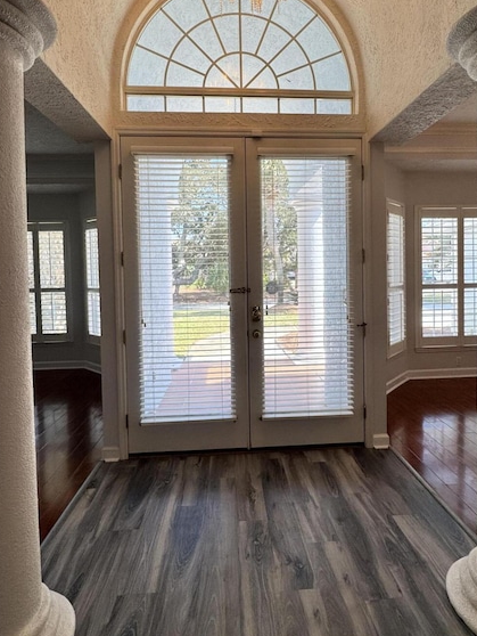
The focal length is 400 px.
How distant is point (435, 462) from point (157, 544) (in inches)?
76.2

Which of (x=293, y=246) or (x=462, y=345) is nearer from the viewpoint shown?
(x=293, y=246)

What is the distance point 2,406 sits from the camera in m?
1.39

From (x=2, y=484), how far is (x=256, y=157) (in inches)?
91.9

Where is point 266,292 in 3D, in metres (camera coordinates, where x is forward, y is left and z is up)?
(2.88, -0.22, 0.20)

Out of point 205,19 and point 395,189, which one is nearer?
point 205,19

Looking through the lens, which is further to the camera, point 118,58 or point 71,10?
point 118,58

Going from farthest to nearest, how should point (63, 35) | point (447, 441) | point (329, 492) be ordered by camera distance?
point (447, 441) → point (329, 492) → point (63, 35)

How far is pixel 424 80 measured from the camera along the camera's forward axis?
1.89 meters

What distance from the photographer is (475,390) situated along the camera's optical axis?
4.34 meters

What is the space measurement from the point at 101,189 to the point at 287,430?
218cm

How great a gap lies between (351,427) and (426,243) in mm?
2786

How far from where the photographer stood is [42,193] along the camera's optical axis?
5616mm

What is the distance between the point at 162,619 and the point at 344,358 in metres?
1.89

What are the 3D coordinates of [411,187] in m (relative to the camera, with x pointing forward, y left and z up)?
(4.59, -2.10, 1.59)

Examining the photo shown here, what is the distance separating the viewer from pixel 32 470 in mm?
1529

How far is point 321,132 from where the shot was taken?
274 centimetres

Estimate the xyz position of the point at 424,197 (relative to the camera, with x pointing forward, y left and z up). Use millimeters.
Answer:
(4611, -2257, 1473)

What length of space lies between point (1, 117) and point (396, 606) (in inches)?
91.6

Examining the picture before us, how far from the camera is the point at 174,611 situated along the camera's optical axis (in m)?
1.73

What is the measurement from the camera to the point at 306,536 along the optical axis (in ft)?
6.98

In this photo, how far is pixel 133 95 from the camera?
8.94 ft

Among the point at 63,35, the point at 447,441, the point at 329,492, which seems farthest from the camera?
the point at 447,441
